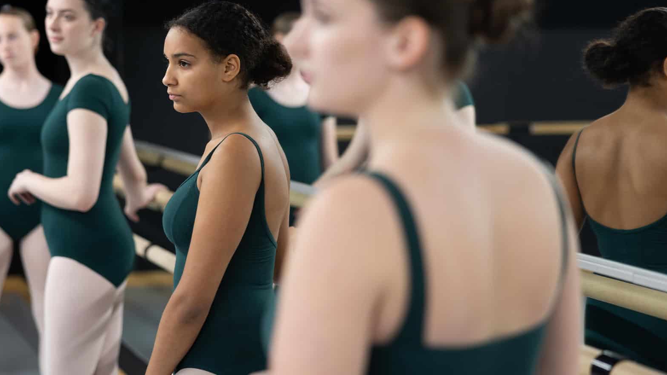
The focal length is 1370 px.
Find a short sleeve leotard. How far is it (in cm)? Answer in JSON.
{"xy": [105, 215], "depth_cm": 370.5}
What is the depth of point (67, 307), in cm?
358.5
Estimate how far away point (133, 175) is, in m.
4.108
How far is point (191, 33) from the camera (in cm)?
271.3
